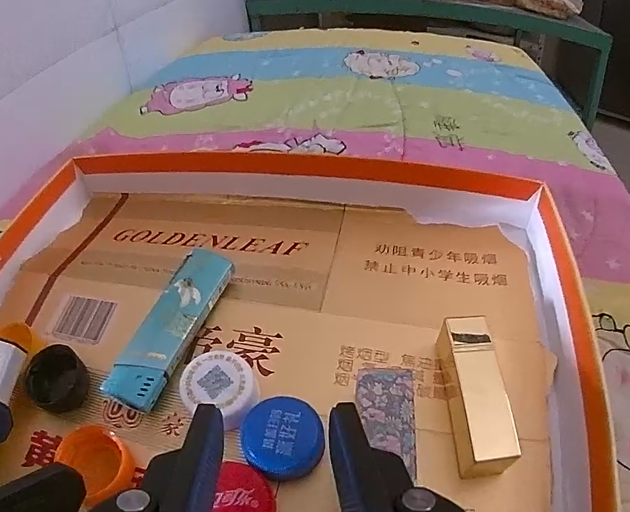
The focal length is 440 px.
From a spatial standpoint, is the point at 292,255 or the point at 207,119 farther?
the point at 207,119

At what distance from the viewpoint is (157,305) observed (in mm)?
183

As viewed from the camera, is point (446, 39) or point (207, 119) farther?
point (446, 39)

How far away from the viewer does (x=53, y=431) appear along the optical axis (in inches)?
6.03

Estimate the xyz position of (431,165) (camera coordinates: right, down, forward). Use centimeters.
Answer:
(6.4, -5.0, 23.2)

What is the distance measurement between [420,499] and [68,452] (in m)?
0.13

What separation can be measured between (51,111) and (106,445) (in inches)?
13.82

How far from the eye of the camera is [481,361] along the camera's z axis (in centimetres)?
15.4

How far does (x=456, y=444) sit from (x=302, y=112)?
0.30 meters

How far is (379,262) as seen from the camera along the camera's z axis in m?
0.22

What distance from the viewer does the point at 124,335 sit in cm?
18.6

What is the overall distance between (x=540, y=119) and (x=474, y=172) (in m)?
0.21

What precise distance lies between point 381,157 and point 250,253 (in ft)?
0.43

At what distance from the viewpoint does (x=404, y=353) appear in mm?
177

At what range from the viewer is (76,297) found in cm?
20.4

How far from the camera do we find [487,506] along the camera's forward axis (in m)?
0.13

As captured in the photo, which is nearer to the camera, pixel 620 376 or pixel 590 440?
pixel 590 440

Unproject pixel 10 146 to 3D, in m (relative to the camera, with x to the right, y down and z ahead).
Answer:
(-0.263, -0.105, 0.310)

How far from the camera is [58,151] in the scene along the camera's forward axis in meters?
0.37

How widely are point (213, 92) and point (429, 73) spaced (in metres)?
0.23

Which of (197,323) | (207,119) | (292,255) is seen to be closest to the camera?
(197,323)

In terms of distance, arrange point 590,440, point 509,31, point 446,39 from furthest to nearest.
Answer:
point 509,31, point 446,39, point 590,440

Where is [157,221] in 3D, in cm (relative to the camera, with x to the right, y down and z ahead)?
(-9.6, -2.2, 25.6)
